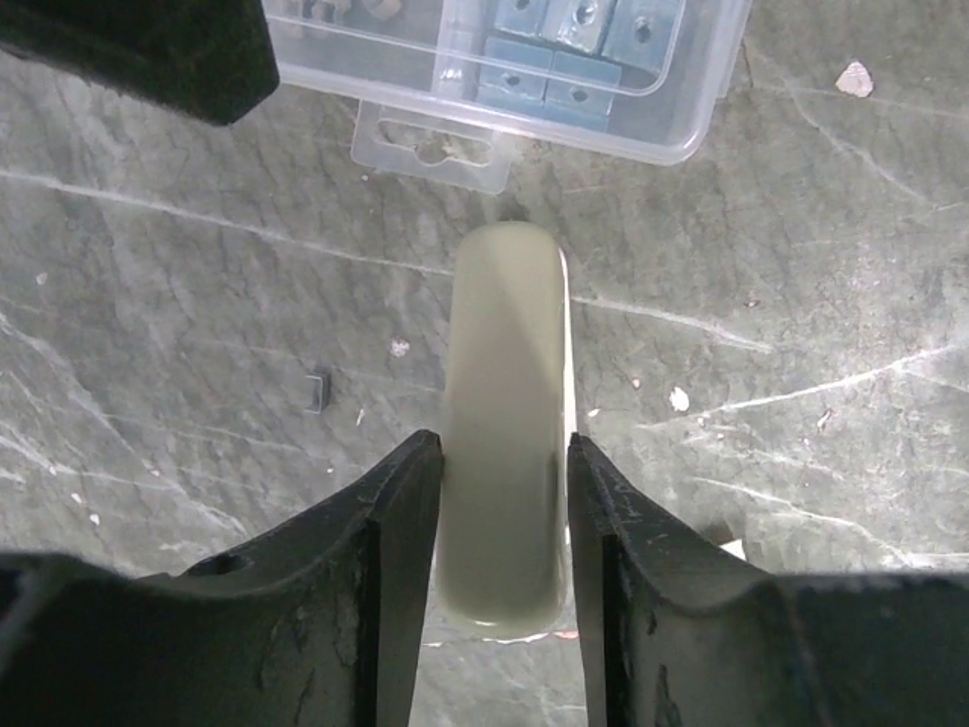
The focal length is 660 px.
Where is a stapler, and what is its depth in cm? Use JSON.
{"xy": [503, 333], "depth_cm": 16.4}
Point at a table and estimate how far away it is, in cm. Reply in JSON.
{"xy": [874, 303], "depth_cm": 20.1}
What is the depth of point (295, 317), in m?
0.223
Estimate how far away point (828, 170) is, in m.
0.193
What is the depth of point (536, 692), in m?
0.251
